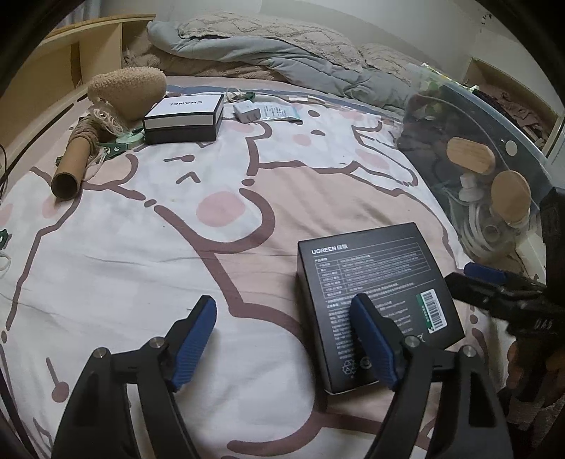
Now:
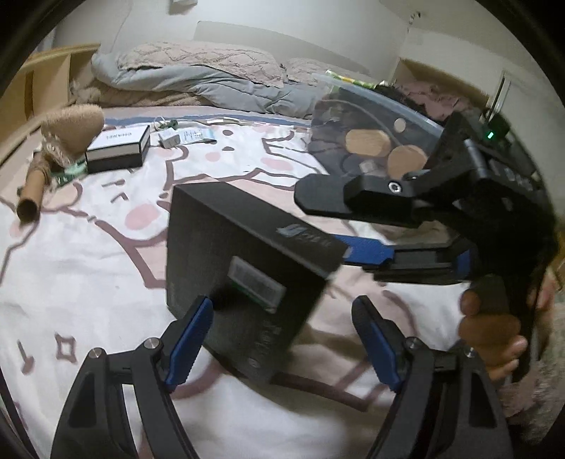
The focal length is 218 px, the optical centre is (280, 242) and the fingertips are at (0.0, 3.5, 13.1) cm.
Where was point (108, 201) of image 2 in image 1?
[173, 181]
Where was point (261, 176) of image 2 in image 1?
[359, 171]
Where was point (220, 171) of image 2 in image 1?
[314, 158]
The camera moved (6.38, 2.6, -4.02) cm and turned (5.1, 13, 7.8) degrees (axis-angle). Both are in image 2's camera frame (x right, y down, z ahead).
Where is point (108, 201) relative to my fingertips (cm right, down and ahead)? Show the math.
Same point in image 1: (173, 181)
Lens distortion: too large to triangulate
Depth by eye ~ 22.4 cm
Right of the camera ~ -23.4 cm
Down from the camera ~ -5.6 cm
Offset = (right, down, depth) - fingertips = (-23.4, -5.6, 22.4) - (0.0, 3.5, 13.1) = (-23.4, -9.1, 9.3) cm
Between the fingers? no
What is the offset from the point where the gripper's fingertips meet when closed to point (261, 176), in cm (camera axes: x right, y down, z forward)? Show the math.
Same point in image 1: (359, 171)
Lens distortion: too large to triangulate
Depth by eye ~ 34.5 cm
Right of the camera ~ -3.2 cm
Down from the camera ~ -10.9 cm
Offset = (right, down, depth) - fingertips = (-3.2, -10.9, 34.5) - (0.0, 3.5, 13.1) = (-3.2, -14.4, 21.4) cm
Between the fingers? no
